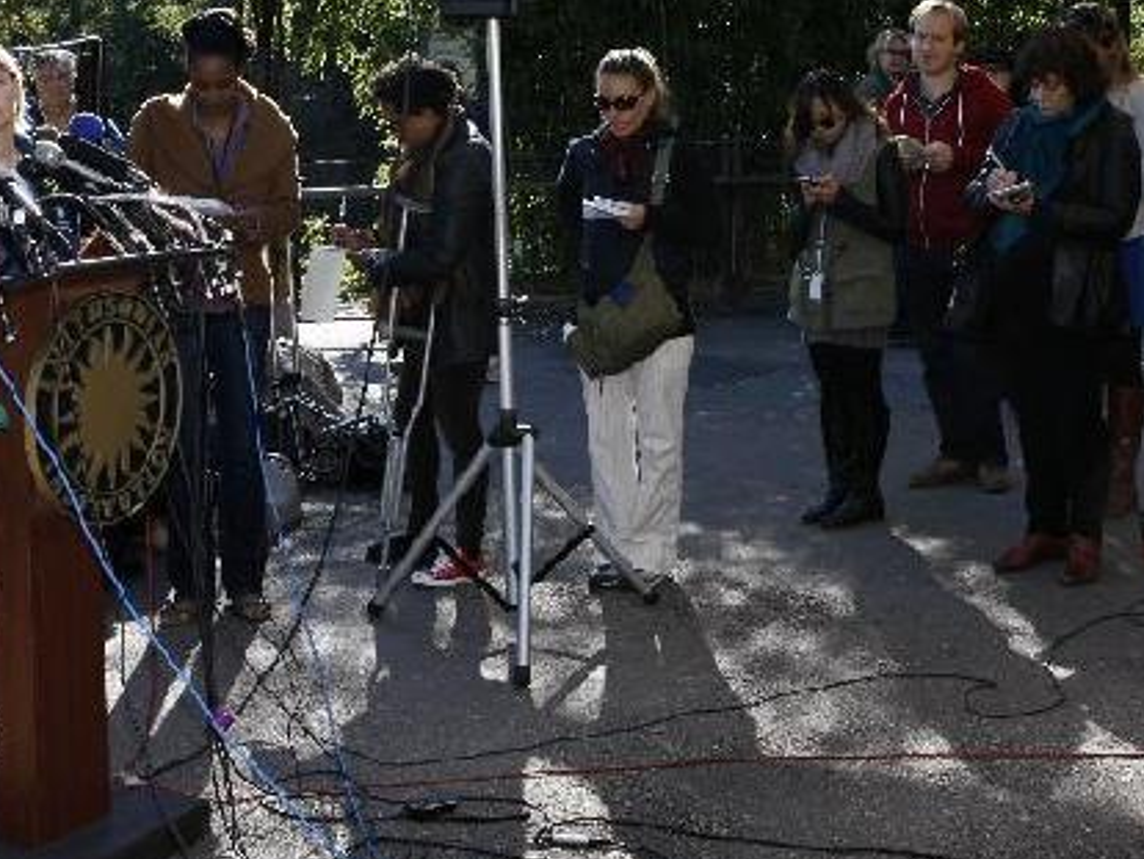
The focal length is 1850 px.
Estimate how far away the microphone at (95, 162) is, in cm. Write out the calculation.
Opposite edges: (22, 149), (149, 190)
Actual size across the line of sight ≈ 33.0 cm
Size in the image = √((149 - 22)² + (190 - 149)²) = 133 px
Depth = focal length × actual size / size in the image = 1850 × 33.0 / 133 = 459.0 cm
